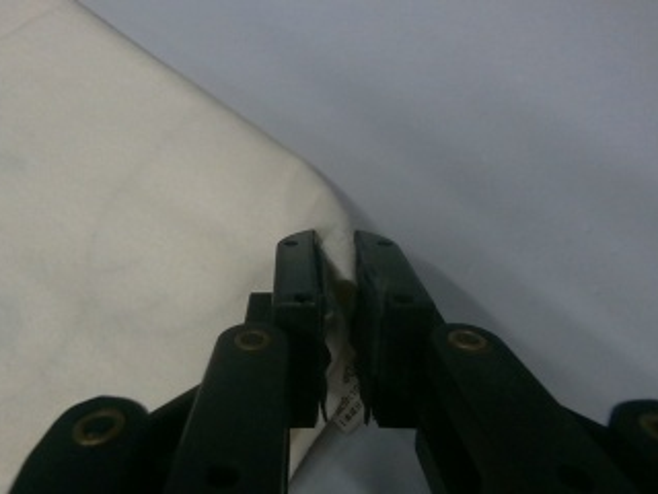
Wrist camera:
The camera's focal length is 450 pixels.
Query: Check whether the distance from the camera to point (251, 272) is below 7 inches.
Result: Yes.
Query: Given point (455, 390) and point (105, 180), return the one farther from the camera.
Result: Point (105, 180).
Query: Quick one: depth of the cloth seen at (60, 225)?
Result: 4.8 inches.
Query: How much distance separates the camera from point (399, 416)?
Result: 3.0 inches.
